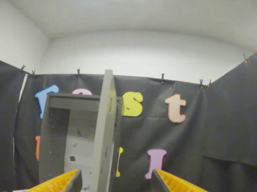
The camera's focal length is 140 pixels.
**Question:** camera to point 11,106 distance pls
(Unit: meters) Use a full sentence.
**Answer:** The distance between the lens and point 11,106 is 1.046 m.

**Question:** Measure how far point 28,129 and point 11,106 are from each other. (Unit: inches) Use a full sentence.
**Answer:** The distance from point 28,129 to point 11,106 is 13.1 in.

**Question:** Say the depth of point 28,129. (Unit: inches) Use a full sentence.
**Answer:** Measured from the camera, point 28,129 is 42.5 in away.

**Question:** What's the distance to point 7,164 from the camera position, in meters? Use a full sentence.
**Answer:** Looking through the camera, point 7,164 is about 0.832 m away.

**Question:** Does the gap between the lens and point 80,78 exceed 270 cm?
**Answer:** no

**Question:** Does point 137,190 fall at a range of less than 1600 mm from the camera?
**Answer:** yes

